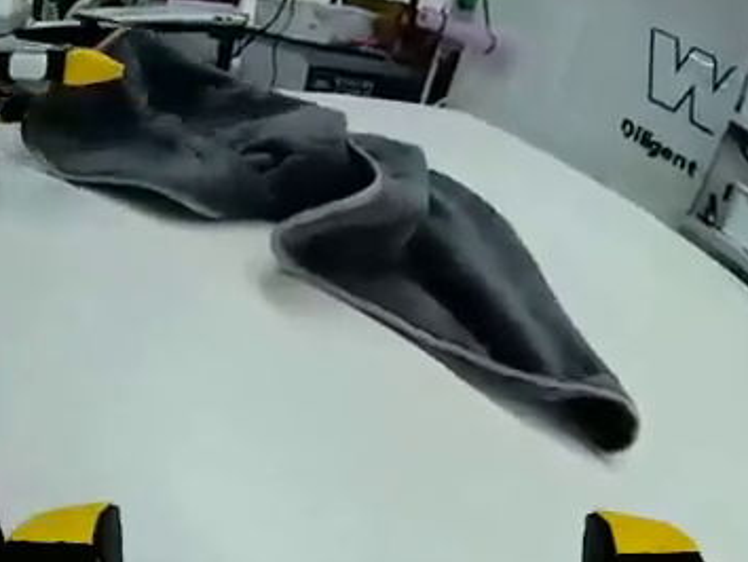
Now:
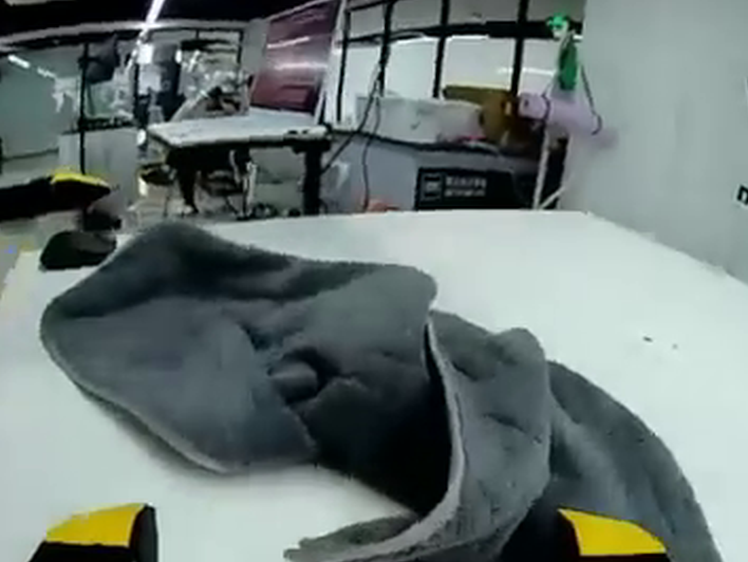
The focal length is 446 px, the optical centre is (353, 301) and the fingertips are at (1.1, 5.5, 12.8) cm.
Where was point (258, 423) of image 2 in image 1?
[237, 182]
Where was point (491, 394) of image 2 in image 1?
[390, 166]
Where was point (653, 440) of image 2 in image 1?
[500, 218]
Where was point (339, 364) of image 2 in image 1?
[290, 147]
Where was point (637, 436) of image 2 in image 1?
[487, 212]
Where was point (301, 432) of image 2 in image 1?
[266, 189]
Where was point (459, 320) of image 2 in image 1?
[366, 134]
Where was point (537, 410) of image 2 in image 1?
[421, 174]
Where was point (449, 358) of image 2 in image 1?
[362, 147]
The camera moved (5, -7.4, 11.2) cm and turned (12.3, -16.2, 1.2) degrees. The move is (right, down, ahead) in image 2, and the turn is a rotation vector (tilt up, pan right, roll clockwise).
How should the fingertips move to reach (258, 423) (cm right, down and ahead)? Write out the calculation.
In image 1: (237, 182)
Lens distortion: too large to triangulate
Estimated depth ~ 20.7 cm
Right of the camera ~ -4.6 cm
Down from the camera ~ 5.9 cm
From the fingertips = (right, down, depth) - fingertips = (-4.6, 5.9, 20.7) - (1.1, 5.5, 12.8) = (-5.7, 0.4, 7.9) cm
Between the fingers? no
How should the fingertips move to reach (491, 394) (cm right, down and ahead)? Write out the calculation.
In image 1: (390, 166)
Lens distortion: too large to triangulate
Estimated depth ~ 18.7 cm
Right of the camera ~ 6.1 cm
Down from the camera ~ 4.1 cm
From the fingertips = (right, down, depth) - fingertips = (6.1, 4.1, 18.7) - (1.1, 5.5, 12.8) = (5.0, -1.4, 5.9) cm
Between the fingers? no
